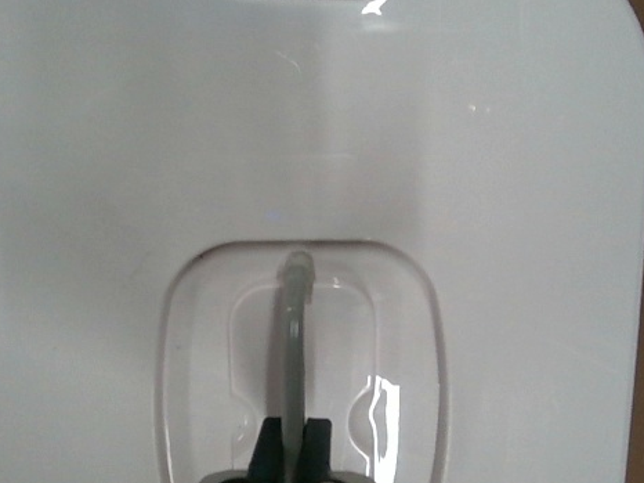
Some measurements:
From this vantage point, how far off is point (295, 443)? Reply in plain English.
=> Roughly 5.8 inches from the viewpoint.
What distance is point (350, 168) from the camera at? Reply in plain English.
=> 6.7 inches or so.
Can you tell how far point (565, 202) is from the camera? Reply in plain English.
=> Its depth is about 6.7 inches.
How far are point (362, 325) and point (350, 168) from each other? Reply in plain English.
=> Estimated: 2.0 inches.
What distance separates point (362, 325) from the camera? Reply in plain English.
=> The camera is 7.0 inches from point (362, 325).
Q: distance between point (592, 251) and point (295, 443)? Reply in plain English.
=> It's about 4.4 inches.
